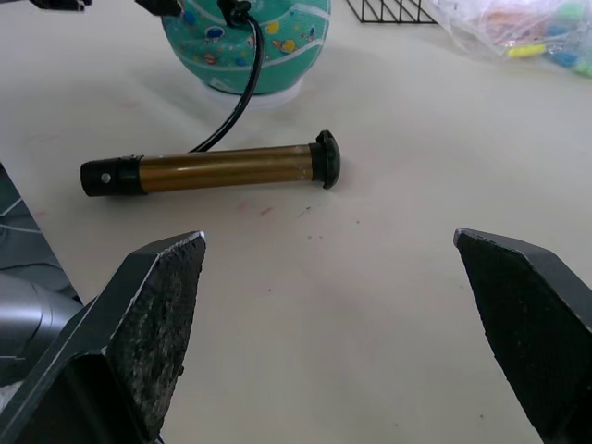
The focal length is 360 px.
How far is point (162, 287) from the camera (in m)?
0.07
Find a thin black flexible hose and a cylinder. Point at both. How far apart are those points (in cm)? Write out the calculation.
Thin black flexible hose: at (255, 69), depth: about 30.0 cm
Cylinder: at (136, 175), depth: about 26.8 cm
Difference in the image plane: about 12.5 cm
Depth difference = 30.0 - 26.8 = 3.2 cm
Straight-line distance = sqrt(difference in the image plane^2 + depth difference^2) = sqrt(12.5^2 + 3.2^2) = 12.9 cm
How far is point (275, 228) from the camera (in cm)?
27.0
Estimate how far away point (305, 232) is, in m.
0.27
